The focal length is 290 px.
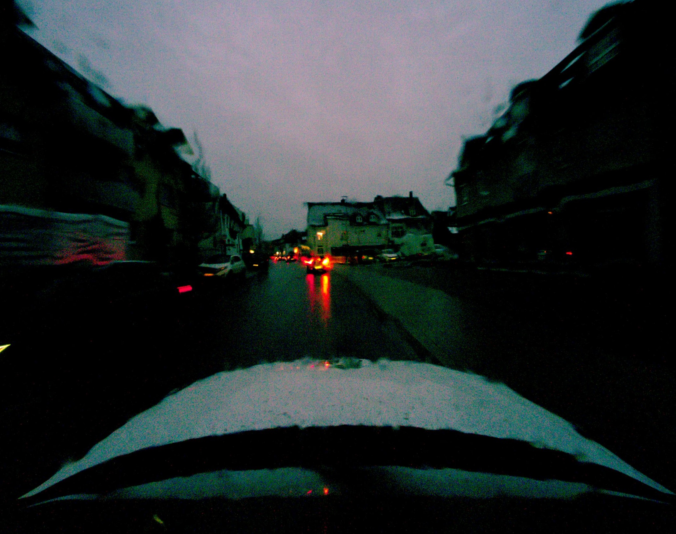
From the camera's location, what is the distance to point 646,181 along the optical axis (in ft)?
29.4

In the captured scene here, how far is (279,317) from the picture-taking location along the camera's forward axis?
7233mm

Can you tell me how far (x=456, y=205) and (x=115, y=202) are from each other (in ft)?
71.6

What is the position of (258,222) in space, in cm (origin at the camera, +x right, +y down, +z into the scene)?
(-1081, -604, 3912)

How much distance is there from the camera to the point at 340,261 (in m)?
39.7

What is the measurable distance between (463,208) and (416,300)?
1562 centimetres

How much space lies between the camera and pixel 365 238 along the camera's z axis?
56840 millimetres

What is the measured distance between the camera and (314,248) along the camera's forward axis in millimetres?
65266

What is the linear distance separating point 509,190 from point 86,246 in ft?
60.1

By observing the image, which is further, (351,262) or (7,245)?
(351,262)

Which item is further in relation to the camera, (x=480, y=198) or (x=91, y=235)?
(x=480, y=198)

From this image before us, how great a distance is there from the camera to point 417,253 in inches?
1291

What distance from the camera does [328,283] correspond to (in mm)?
23678

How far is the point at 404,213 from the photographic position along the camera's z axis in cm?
6046

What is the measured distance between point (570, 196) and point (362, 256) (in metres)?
23.1

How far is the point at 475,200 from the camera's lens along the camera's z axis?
63.9 feet

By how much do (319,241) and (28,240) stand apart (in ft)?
166

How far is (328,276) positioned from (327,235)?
107ft

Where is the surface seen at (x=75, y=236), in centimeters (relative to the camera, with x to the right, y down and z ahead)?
(-573, -65, 623)

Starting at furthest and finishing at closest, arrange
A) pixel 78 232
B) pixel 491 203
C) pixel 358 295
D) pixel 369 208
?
pixel 369 208 → pixel 491 203 → pixel 358 295 → pixel 78 232

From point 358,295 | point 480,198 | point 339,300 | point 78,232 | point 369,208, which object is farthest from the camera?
point 369,208

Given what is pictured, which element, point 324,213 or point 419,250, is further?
point 324,213

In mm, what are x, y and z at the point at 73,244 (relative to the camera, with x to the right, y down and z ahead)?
(-5672, -479, 6141)
